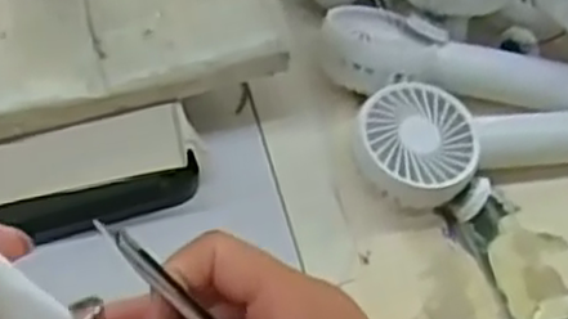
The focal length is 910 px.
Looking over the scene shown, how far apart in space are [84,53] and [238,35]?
71 mm

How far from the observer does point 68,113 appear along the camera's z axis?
395 millimetres

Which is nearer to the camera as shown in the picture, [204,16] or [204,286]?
[204,286]

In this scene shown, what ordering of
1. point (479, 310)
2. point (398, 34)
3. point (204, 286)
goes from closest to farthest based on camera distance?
point (204, 286) → point (479, 310) → point (398, 34)

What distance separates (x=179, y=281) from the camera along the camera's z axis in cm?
32.3

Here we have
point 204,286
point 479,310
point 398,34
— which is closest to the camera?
point 204,286

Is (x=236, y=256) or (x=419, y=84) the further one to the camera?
(x=419, y=84)

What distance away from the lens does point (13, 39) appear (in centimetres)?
40.4

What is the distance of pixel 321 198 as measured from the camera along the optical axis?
428mm

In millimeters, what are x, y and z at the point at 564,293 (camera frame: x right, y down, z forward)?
(125, 60, 412)

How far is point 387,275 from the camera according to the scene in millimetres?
410

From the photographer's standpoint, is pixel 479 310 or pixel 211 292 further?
pixel 479 310

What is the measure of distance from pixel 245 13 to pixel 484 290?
16.7cm

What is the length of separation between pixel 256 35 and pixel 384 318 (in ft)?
0.459

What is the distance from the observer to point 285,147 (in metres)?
0.445

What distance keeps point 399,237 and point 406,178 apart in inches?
1.22

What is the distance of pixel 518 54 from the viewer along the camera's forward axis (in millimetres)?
473

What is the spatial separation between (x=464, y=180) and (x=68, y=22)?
195mm

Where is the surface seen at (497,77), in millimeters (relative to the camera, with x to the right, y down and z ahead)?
(107, -41, 458)

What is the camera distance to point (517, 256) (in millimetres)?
420

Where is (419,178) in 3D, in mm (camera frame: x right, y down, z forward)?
(60, 8, 408)

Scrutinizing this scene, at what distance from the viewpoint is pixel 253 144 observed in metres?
0.449

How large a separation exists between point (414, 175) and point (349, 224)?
0.126ft
